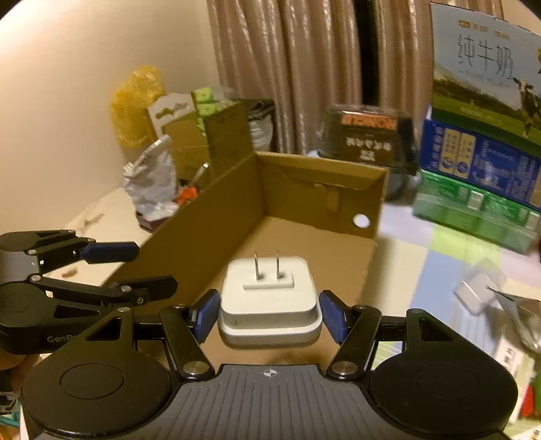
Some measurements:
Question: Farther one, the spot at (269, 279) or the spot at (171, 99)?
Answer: The spot at (171, 99)

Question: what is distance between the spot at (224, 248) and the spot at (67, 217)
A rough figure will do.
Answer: About 138 centimeters

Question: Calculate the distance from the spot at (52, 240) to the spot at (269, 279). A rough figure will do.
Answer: About 18 centimeters

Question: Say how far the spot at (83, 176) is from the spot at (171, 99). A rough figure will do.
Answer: About 69 centimeters

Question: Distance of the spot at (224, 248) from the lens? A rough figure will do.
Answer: About 37 centimeters

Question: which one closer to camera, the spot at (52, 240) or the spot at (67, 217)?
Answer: The spot at (52, 240)

